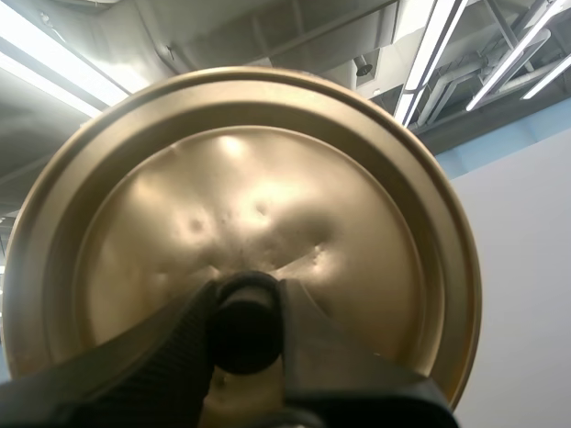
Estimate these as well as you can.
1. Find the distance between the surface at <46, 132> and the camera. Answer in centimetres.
252.1
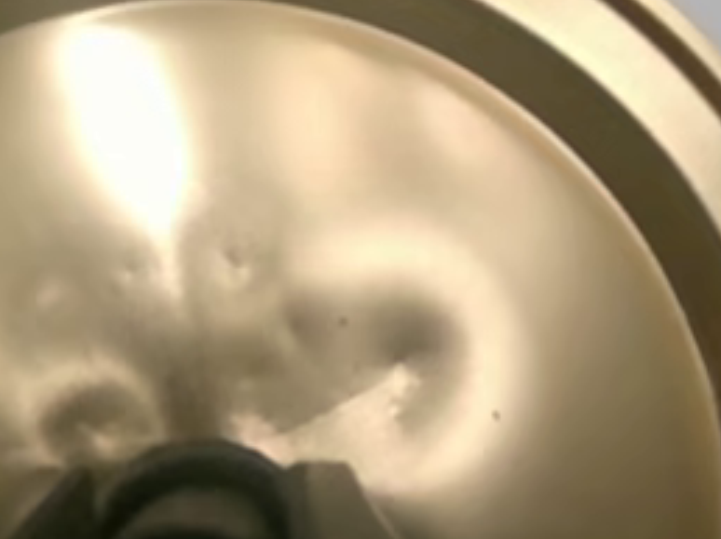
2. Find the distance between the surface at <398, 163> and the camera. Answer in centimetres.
14.2
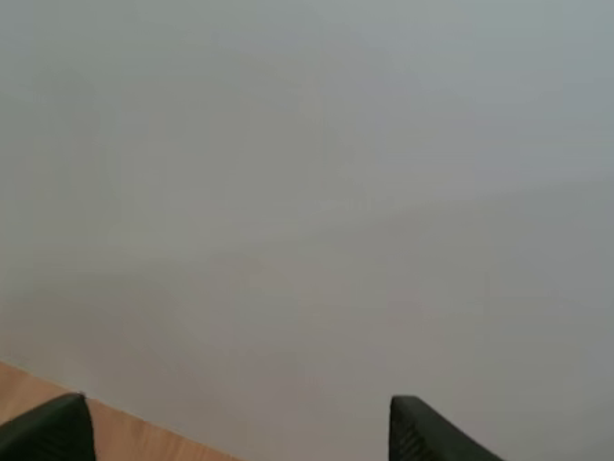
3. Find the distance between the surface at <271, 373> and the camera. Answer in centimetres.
49.7
